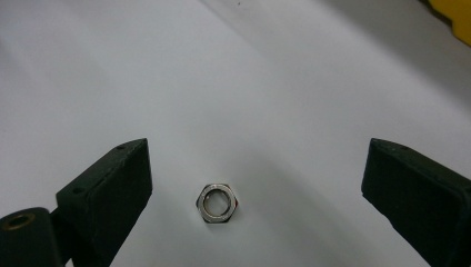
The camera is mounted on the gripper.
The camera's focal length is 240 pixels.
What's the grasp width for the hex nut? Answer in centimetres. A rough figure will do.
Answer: 2 cm.
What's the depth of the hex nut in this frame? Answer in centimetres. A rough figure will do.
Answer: 13 cm.
